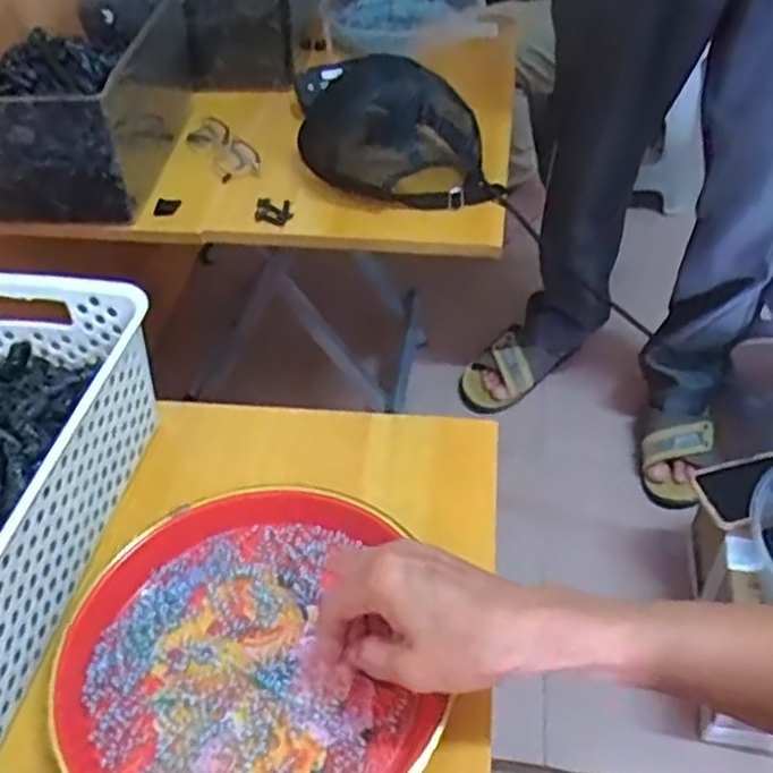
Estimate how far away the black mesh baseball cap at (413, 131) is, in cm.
81.7
